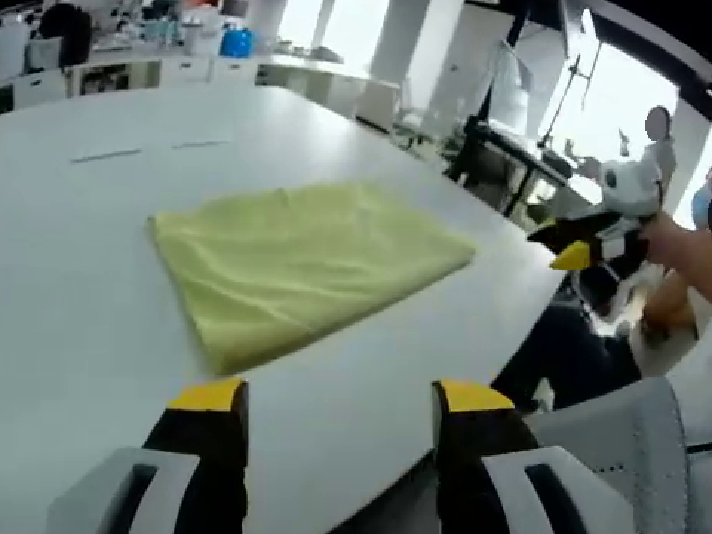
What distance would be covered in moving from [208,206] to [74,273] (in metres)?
0.178

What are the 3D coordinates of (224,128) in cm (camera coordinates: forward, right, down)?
(57.6, -27.5, -29.1)

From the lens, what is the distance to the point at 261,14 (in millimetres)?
4329

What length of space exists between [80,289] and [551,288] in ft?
1.989

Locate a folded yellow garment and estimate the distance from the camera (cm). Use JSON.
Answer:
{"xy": [295, 264], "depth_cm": 31.1}

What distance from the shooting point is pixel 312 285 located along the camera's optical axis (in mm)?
296

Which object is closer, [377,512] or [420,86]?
[377,512]

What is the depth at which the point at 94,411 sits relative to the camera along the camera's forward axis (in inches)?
5.41

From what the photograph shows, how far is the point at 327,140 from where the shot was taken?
26.20 inches

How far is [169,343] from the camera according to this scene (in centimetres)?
20.0

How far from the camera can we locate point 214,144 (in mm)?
498

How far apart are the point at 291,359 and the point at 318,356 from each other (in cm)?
2.2

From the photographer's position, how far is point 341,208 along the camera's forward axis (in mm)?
420

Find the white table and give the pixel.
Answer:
[15, 288]

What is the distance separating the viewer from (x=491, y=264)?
43.5cm

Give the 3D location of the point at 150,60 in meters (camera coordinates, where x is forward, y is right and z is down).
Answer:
(1.530, -1.461, -1.478)

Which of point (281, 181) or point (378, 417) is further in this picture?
point (281, 181)

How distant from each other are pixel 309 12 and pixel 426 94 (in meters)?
3.113
